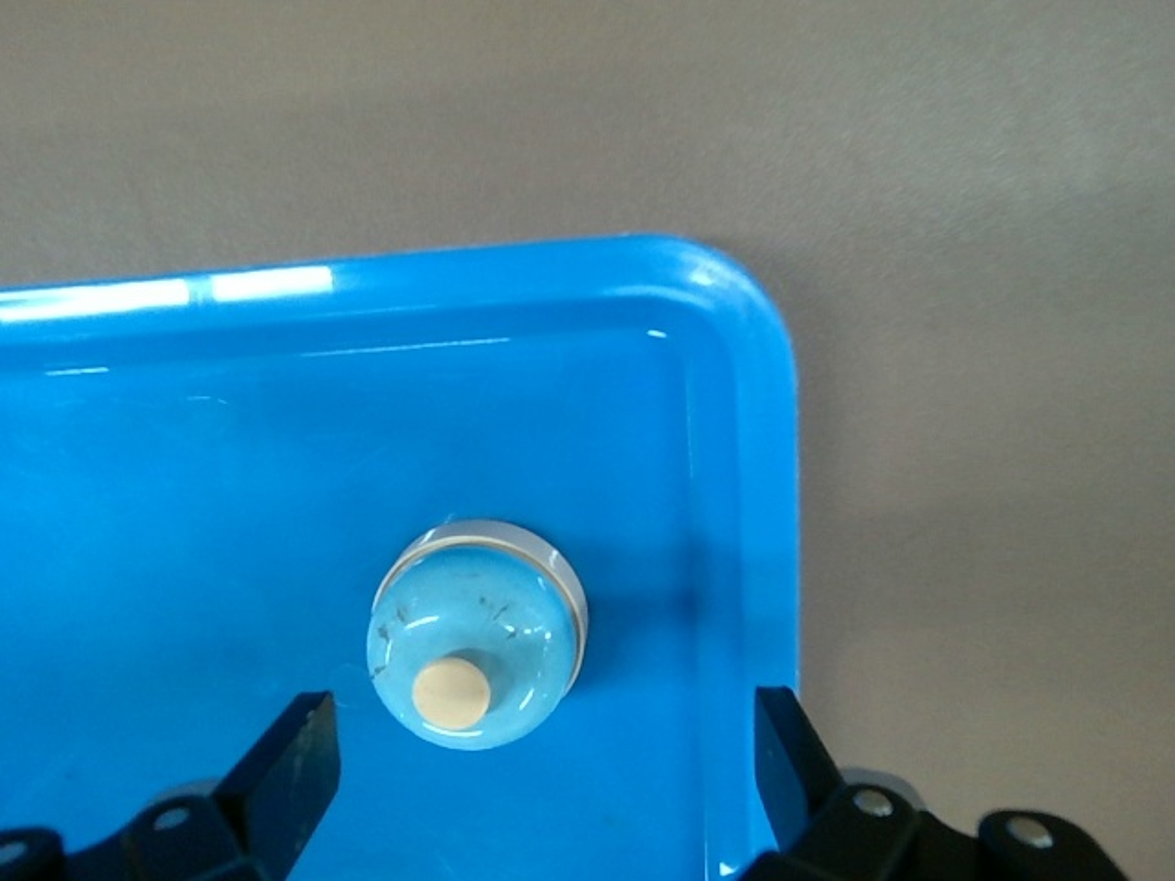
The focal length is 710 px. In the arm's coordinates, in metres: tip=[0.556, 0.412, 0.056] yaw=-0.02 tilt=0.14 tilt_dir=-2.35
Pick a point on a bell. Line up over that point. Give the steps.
Bell: pixel (481, 630)
Going straight down, the gripper lands at: (560, 645)
Error right in the picture ≈ -0.019 m
Error up in the picture ≈ 0.008 m
Picture right, in the arm's axes = (cos(yaw), sin(yaw)) = (cos(-0.02), sin(-0.02)) = (1.000, -0.020)
Picture up, in the arm's axes = (-sin(yaw), cos(yaw)) = (0.020, 1.000)
Move = error right × picture right + error up × picture up = -0.019 × (1.000, -0.020) + 0.008 × (0.020, 1.000) = (-0.019, 0.008) m
Goal = tip + move = (0.556, 0.412) + (-0.019, 0.008) = (0.537, 0.420) m
Length of the move = √((-0.019)² + 0.008²) = 0.021 m
Lined up already (within 0.02 m)? 0.021 ≥ 0.02, so no
